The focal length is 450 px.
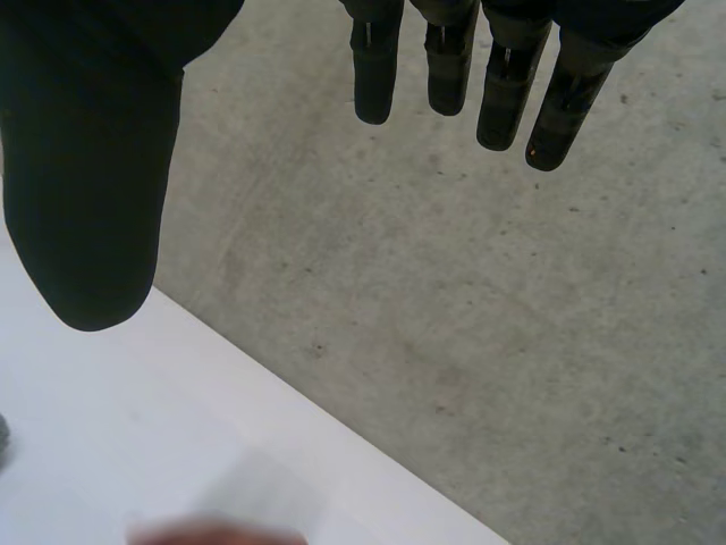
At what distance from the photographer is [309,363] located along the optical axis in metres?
0.689

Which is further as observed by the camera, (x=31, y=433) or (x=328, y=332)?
(x=328, y=332)

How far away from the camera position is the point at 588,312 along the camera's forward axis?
0.608 m

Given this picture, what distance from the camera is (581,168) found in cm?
59.3

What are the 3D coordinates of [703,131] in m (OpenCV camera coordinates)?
(0.439, -0.175, 0.563)

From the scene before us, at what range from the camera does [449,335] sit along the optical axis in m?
0.645

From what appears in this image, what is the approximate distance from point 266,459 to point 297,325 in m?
0.223

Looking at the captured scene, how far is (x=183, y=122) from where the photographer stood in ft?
2.274

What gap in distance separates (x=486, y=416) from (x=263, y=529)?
1.175 ft

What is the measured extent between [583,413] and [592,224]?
10.38 inches

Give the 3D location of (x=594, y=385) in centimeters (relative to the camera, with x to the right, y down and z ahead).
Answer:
(32.7, 16.1, 61.5)

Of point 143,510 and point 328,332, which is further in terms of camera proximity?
point 328,332

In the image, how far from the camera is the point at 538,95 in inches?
23.41

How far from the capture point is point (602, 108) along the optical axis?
0.582m

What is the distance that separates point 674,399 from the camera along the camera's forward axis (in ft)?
1.960

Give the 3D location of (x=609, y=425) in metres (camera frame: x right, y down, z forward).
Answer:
(0.348, 0.217, 0.616)

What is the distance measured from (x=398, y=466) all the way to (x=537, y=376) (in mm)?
243

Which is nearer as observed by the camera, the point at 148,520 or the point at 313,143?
the point at 148,520

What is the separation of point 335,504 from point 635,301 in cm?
46.6

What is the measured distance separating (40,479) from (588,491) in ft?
2.157

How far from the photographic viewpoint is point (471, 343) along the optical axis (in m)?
0.641
